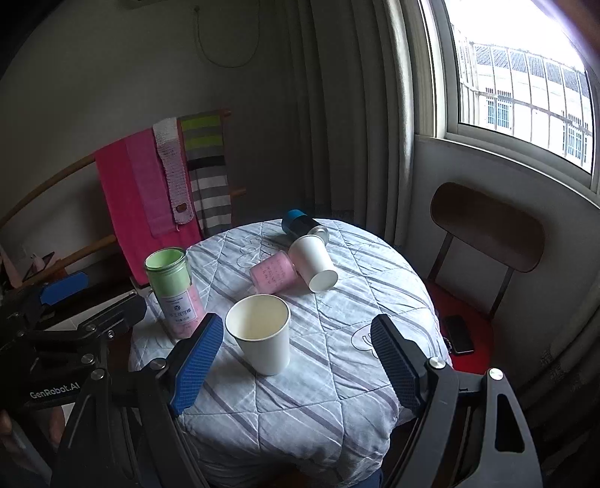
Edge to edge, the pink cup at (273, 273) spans 3 in.
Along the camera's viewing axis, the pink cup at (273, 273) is 15 in out.
